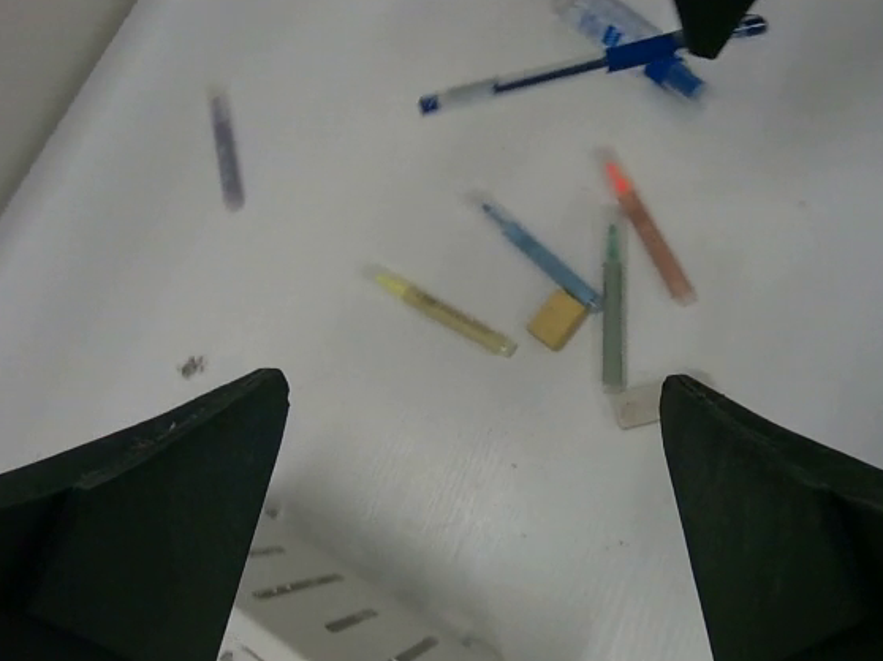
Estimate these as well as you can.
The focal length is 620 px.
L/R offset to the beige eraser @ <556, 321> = 4 cm to the right
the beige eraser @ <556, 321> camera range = 38 cm
